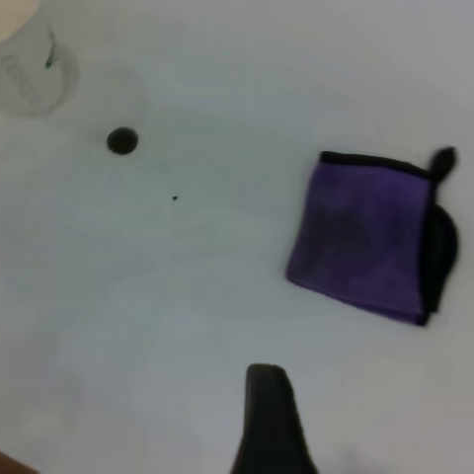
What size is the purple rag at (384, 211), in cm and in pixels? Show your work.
True size ≈ 12.4 cm
Endpoints: (359, 306), (398, 161)
Size in the image = √((398 - 359)² + (306 - 161)²) = 150 px
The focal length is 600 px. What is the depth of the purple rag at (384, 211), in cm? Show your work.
Distance = focal length × true size / size in the image = 600 × 12.4 / 150 = 49.6 cm
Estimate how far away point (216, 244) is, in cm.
49.5
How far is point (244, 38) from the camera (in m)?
0.569
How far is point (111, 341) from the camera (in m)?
0.474
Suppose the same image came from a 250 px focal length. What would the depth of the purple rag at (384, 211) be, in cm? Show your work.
Distance = focal length × true size / size in the image = 250 × 12.4 / 150 = 20.7 cm
